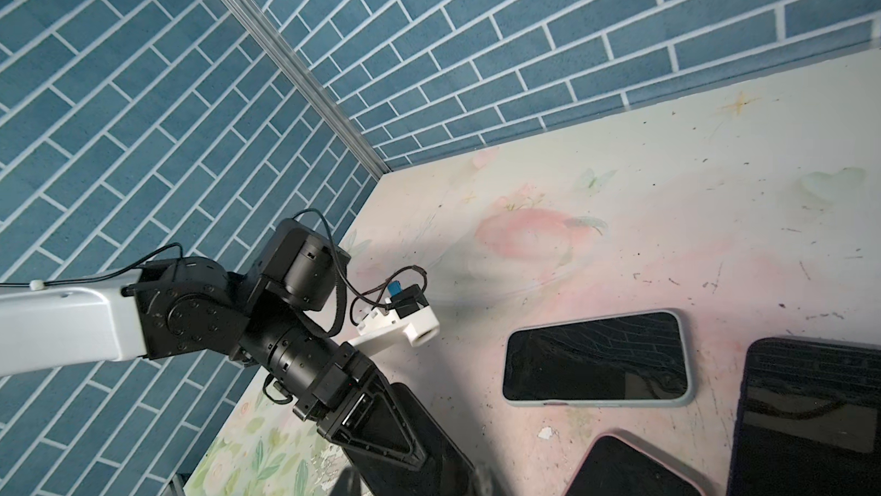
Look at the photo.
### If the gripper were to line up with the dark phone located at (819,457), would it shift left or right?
Right.

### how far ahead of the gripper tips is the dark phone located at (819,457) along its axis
Approximately 7.8 centimeters.

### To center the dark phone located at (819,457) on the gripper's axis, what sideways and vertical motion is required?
Right 23.4 centimeters and down 9.4 centimeters.

